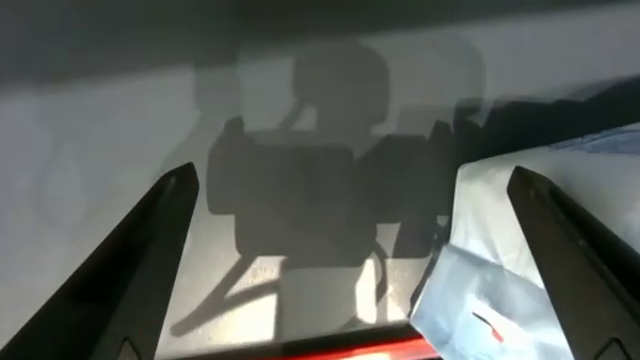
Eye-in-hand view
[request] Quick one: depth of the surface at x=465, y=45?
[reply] 0.190 m.
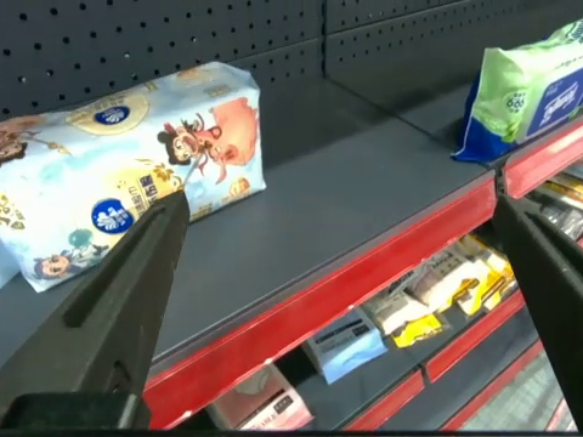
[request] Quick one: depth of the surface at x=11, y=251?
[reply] 0.289 m.
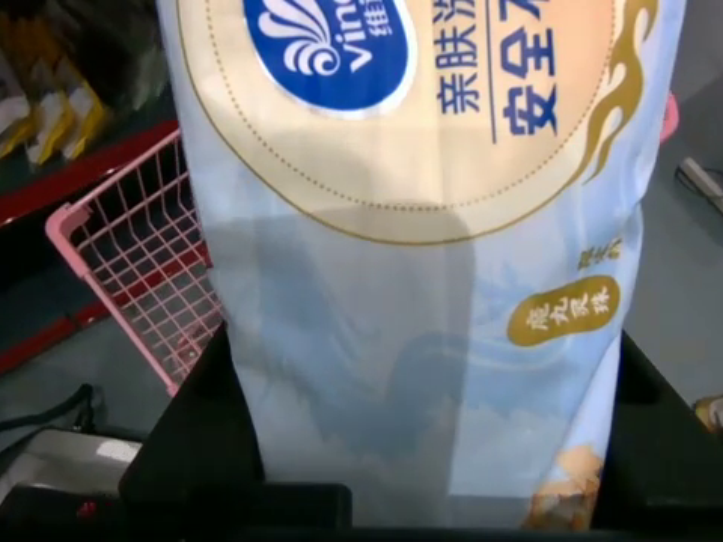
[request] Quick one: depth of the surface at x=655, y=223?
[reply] 1.502 m.
